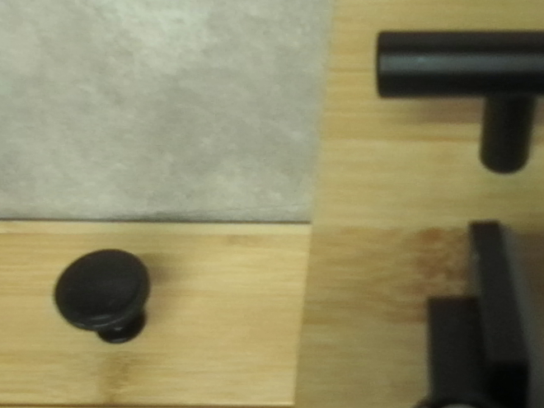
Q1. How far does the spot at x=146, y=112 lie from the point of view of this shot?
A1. 315 millimetres

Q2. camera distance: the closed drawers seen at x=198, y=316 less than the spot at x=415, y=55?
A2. no

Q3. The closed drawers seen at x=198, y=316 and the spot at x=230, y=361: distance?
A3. 24 millimetres

